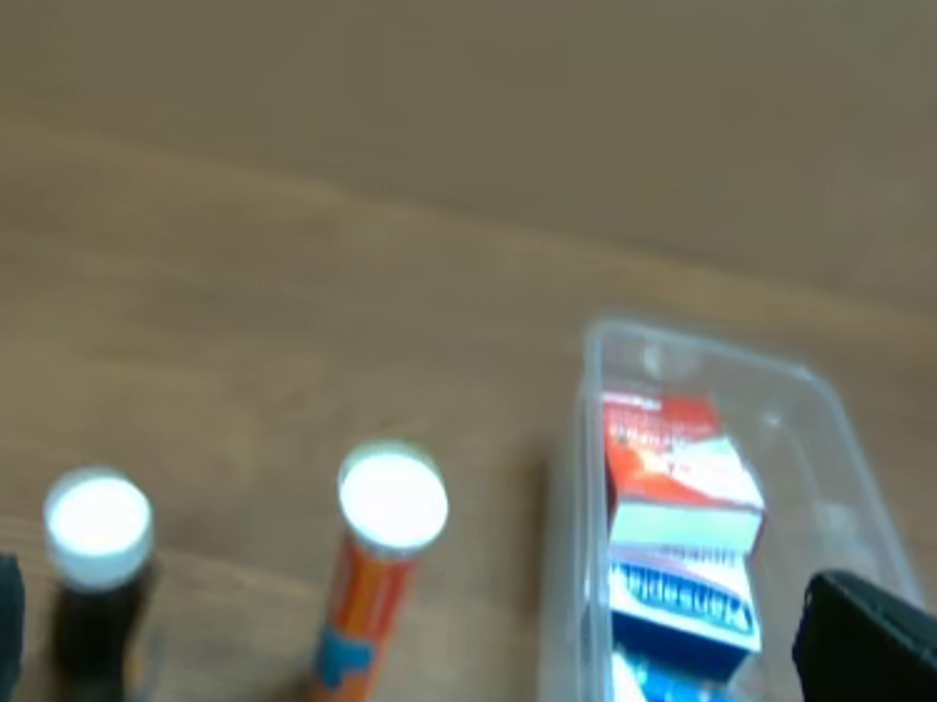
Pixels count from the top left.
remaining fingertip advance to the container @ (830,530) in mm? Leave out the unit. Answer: 233
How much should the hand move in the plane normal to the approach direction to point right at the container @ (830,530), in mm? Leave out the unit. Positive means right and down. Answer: (204, 194)
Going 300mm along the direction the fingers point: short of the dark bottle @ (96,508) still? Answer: No
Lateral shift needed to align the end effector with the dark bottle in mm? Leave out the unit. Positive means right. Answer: -103
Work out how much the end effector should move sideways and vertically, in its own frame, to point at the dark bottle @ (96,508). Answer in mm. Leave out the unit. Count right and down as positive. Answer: (-103, 104)
